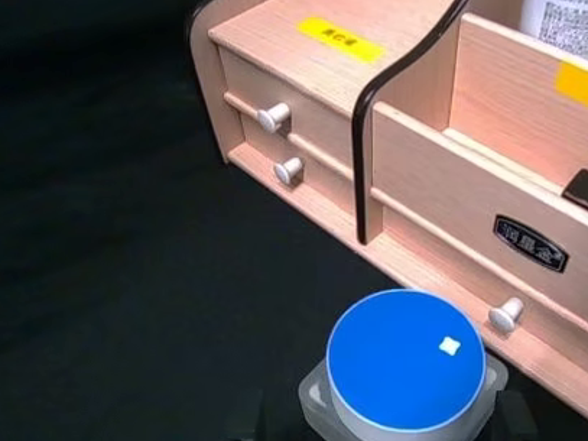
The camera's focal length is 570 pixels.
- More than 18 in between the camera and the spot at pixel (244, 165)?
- no
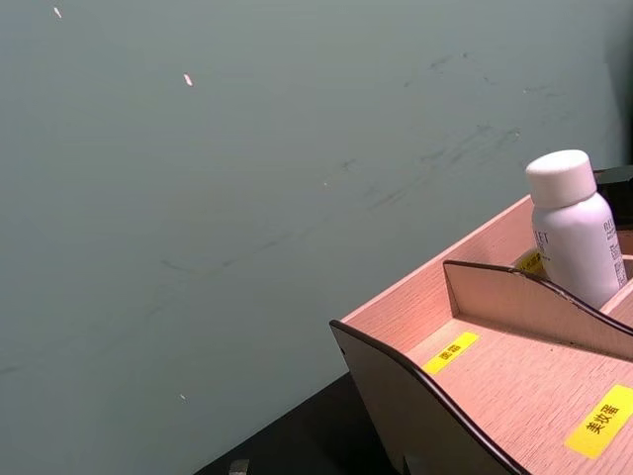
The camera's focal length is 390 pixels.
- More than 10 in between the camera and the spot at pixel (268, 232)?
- yes
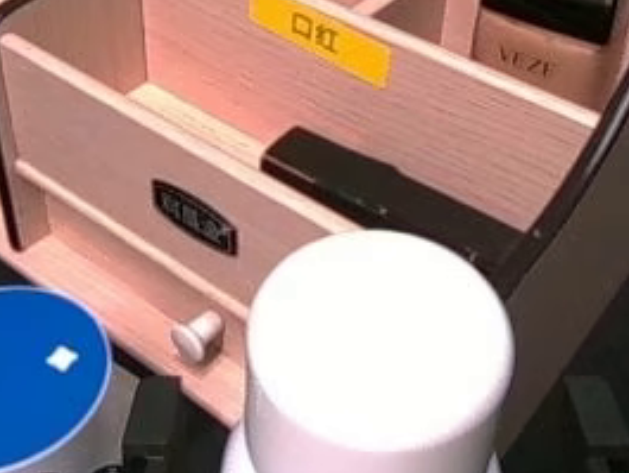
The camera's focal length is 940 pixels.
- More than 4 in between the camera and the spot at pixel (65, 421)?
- yes
